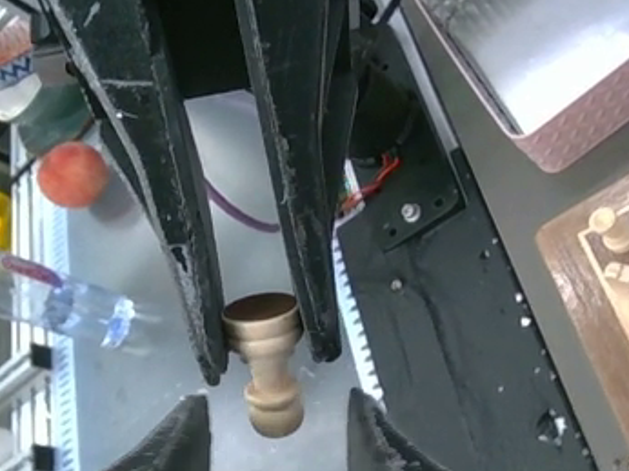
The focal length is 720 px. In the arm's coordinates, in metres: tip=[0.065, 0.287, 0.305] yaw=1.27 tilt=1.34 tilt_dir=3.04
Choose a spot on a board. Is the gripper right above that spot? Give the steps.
Board: pixel (571, 259)
Going straight down, the gripper lands at: (280, 408)
Error right in the image ≈ -0.016 m (as if seen from straight overhead; perspective puts the point's pixel right of the landing spot)
Error up in the image ≈ 0.145 m
Image right, in the arm's axes = (cos(yaw), sin(yaw)) = (cos(1.27), sin(1.27)) = (0.296, 0.955)
Image up, in the arm's axes = (-sin(yaw), cos(yaw)) = (-0.955, 0.296)
Move = error right × image right + error up × image up = -0.016 × (0.296, 0.955) + 0.145 × (-0.955, 0.296) = (-0.143, 0.028) m
Goal = tip + move = (0.065, 0.287) + (-0.143, 0.028) = (-0.078, 0.315) m
Distance to move = √((-0.143)² + 0.028²) = 0.146 m
Lined up (within 0.02 m)? 0.146 ≥ 0.02, so no
